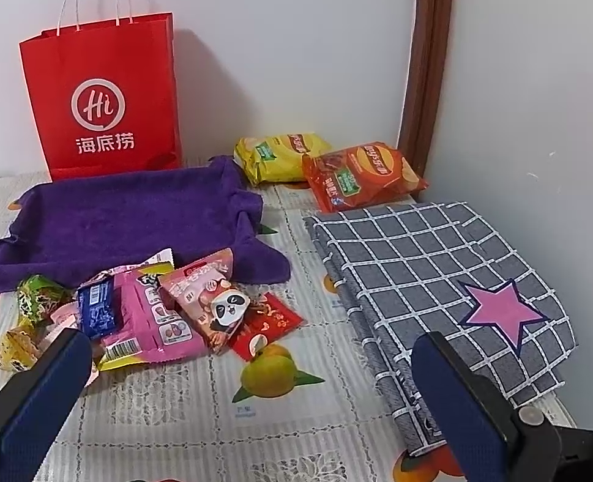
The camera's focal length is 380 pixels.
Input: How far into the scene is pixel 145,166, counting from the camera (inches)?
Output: 21.9in.
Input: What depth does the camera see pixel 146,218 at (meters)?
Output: 0.510m.
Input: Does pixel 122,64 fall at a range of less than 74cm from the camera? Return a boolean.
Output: True
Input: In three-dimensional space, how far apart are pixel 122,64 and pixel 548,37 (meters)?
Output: 0.615m.
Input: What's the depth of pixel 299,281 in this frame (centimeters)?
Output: 44.8cm.
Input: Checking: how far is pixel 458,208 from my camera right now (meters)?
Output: 0.547m.
